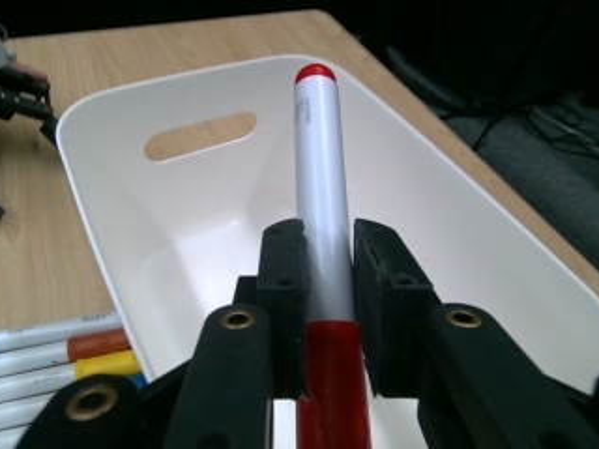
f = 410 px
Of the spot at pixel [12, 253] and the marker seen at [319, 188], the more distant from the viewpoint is the spot at pixel [12, 253].
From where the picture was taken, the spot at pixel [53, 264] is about 314 millimetres away.
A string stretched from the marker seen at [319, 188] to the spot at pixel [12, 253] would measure 311 millimetres.
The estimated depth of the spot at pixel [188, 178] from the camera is 301 millimetres.
